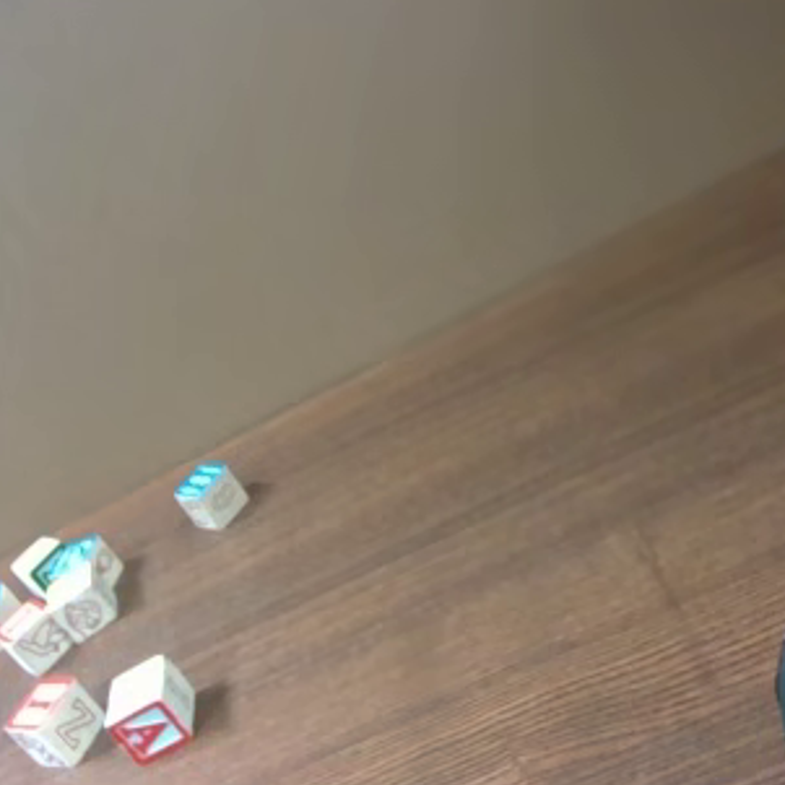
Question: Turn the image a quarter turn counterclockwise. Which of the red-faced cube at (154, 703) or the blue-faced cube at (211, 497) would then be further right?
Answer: the red-faced cube

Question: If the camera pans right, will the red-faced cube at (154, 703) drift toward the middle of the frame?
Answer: no

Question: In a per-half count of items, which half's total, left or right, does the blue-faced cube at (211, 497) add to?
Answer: left

